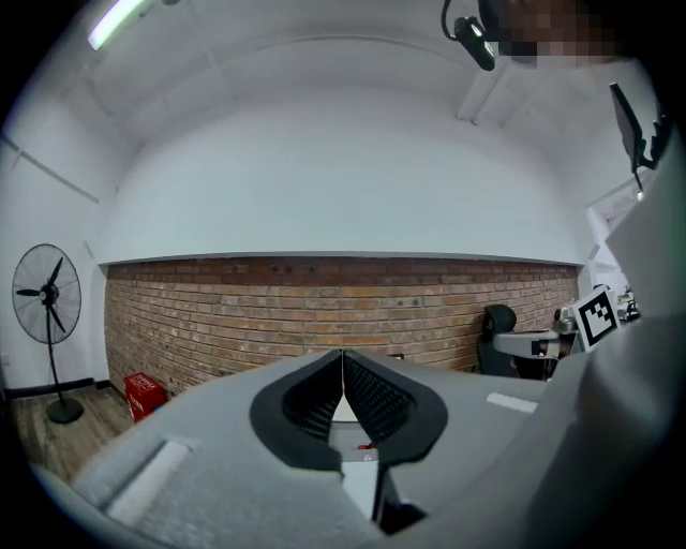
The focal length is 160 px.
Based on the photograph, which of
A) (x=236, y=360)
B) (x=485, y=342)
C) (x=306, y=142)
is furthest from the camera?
(x=306, y=142)

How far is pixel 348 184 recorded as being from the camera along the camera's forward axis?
75.5 centimetres

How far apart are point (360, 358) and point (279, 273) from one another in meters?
0.797

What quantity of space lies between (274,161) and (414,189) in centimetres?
79.8

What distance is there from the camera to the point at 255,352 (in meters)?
0.724

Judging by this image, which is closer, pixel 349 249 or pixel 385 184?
pixel 349 249

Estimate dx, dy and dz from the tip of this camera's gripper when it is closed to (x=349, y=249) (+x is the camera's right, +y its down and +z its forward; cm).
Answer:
(2.0, -15.1, 57.9)

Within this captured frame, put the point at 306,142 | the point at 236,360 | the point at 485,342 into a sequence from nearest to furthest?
1. the point at 485,342
2. the point at 236,360
3. the point at 306,142

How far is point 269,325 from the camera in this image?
75.6 centimetres

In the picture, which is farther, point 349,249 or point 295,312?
point 295,312

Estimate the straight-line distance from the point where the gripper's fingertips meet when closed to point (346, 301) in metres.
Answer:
0.685

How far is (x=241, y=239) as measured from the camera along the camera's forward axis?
0.691m

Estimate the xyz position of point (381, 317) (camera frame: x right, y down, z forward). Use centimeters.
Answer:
(18.7, 23.0, 77.5)

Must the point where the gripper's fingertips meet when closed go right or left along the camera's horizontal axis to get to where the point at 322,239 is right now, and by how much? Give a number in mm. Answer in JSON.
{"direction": "left", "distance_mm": 102}

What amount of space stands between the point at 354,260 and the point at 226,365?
2.995ft

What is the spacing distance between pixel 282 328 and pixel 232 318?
0.981 feet

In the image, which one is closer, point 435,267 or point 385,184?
point 385,184

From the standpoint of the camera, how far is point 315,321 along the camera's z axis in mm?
766

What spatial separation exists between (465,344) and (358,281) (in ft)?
2.371

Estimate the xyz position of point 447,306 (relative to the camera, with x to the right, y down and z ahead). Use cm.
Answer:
(57.2, 18.9, 79.0)

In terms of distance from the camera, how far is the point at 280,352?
2.394ft

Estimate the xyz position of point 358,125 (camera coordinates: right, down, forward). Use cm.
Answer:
(10.1, -98.1, 86.4)

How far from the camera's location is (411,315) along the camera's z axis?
77.8cm

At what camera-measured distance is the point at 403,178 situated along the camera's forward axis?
774 mm

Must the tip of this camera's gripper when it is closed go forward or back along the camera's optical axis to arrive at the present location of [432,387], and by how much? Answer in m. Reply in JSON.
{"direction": "back", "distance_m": 0.054}

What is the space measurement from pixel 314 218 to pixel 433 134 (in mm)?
1113

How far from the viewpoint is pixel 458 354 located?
0.734 m
